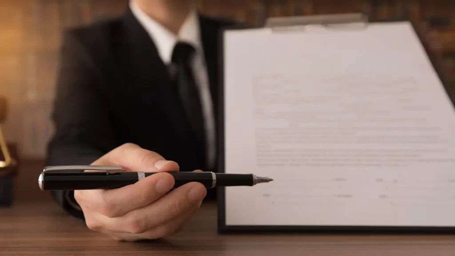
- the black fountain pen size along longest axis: 14.5 centimetres
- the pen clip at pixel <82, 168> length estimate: 4.8 centimetres
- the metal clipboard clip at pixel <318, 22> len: 9.0 centimetres
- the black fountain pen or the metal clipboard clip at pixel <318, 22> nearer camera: the black fountain pen
